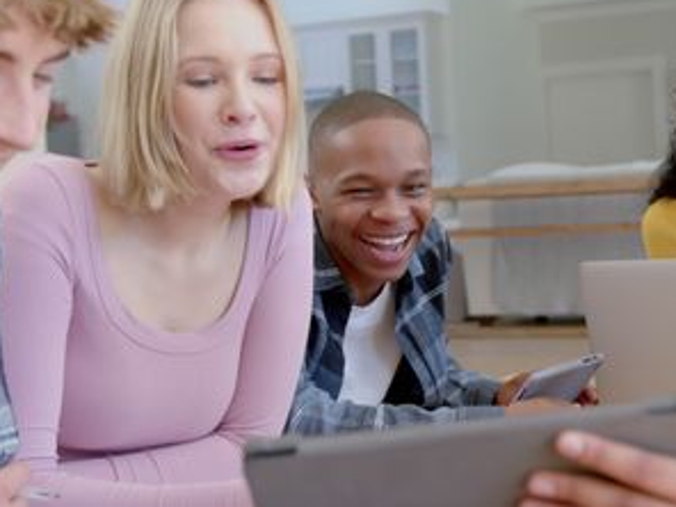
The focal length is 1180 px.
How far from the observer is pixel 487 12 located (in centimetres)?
977

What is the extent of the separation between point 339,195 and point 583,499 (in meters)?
1.31

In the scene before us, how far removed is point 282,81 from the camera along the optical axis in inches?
58.8

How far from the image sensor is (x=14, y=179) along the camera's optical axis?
55.8 inches

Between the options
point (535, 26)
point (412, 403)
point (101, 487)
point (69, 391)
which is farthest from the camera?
point (535, 26)

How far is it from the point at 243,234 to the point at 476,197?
15.5 ft

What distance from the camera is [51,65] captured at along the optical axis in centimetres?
100

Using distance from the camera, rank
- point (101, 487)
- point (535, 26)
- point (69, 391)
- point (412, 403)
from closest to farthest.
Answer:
point (101, 487)
point (69, 391)
point (412, 403)
point (535, 26)

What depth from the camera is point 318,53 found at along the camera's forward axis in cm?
992

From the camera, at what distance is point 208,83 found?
57.1 inches

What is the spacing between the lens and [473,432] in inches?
26.0

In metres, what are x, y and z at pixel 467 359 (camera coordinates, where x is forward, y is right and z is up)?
(5.08, 0.56, -0.46)

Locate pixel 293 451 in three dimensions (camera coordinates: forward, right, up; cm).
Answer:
(67, -2, -11)

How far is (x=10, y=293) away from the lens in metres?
1.30

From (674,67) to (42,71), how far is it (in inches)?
366

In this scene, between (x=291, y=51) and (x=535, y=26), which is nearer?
(x=291, y=51)

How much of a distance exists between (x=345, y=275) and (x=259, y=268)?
0.52 metres

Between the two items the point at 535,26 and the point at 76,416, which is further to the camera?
the point at 535,26

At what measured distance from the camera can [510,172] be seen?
6.16 metres

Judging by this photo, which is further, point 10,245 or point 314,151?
point 314,151

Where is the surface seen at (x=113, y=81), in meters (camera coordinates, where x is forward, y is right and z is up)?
(1.46, -0.27, 0.21)

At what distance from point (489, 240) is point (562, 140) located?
422cm

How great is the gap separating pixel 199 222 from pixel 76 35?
50cm
